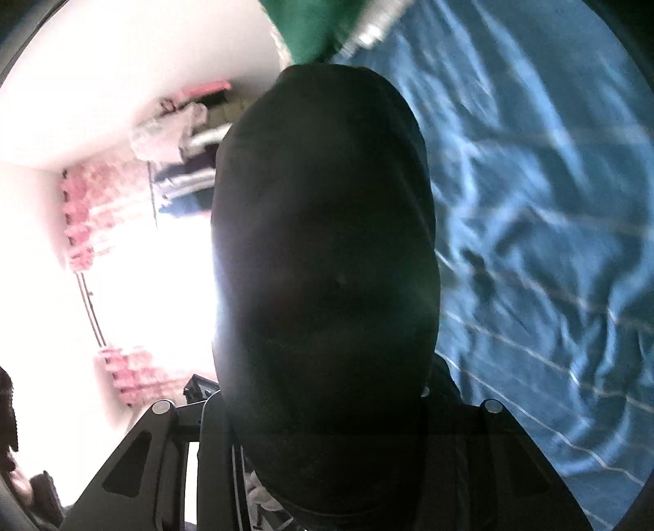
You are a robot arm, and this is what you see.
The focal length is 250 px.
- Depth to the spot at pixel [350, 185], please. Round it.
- 7 cm.
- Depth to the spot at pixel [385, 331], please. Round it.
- 7 cm.
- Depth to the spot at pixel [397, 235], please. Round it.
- 7 cm.
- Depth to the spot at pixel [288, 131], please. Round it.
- 7 cm.
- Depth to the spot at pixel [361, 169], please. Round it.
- 7 cm.
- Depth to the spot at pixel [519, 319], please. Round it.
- 23 cm.
